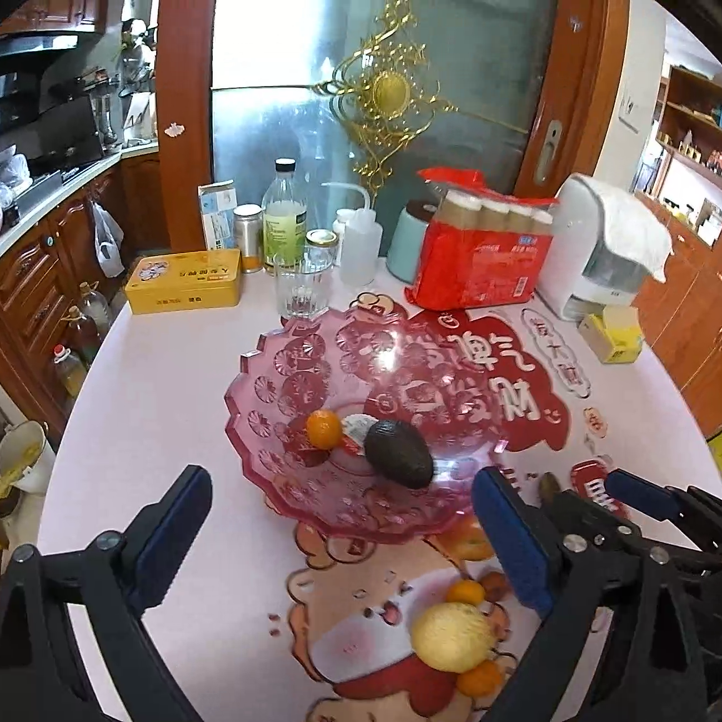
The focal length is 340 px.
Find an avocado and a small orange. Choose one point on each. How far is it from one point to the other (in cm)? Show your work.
Avocado: pixel (396, 450), depth ≈ 30.9 cm
Small orange: pixel (322, 425), depth ≈ 33.8 cm
Gap in the image plane ≈ 7.2 cm
Depth gap = 33.8 - 30.9 = 2.9 cm
Distance = sqrt(gap in the image plane^2 + depth gap^2) = sqrt(7.2^2 + 2.9^2) = 7.8 cm
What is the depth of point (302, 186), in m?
0.559
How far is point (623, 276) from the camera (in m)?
0.510
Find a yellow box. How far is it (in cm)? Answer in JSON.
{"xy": [199, 279], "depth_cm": 46.8}
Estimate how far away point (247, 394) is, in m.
0.331
